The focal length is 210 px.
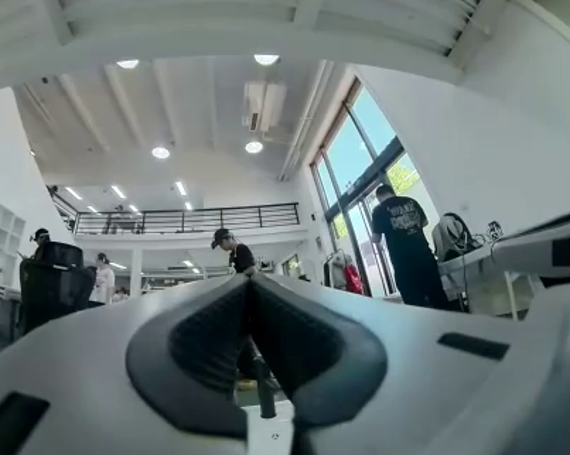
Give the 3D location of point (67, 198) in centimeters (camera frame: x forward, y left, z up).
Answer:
(516.4, 755.4, 54.0)

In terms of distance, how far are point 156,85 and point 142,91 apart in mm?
483

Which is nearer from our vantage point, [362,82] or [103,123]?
[362,82]

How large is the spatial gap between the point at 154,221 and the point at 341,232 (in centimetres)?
566.6

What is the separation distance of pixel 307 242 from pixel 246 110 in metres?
4.376

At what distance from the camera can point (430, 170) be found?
2.552m

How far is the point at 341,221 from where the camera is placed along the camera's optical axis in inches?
220.43

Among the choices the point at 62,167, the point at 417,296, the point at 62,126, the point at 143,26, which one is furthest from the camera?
the point at 62,167

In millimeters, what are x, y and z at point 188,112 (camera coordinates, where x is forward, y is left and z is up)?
(5186, 2800, 3331)

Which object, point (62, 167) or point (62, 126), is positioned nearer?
point (62, 126)

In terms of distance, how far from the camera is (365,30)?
133.3 centimetres

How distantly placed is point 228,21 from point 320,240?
5604mm

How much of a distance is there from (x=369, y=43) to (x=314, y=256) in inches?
227.33

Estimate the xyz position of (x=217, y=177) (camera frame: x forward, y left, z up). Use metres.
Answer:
(6.685, 2.248, 1.629)

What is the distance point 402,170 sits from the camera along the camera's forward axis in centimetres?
341.7

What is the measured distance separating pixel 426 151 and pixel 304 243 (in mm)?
5003

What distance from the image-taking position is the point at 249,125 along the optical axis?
190.85 inches

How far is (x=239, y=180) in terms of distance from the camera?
271.78 inches

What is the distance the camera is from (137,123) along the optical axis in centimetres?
509.9

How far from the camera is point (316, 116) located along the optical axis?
494.2cm

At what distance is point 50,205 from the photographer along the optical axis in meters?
2.786

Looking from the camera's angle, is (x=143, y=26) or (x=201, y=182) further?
(x=201, y=182)

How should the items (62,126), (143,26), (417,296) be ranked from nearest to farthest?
(143,26), (417,296), (62,126)
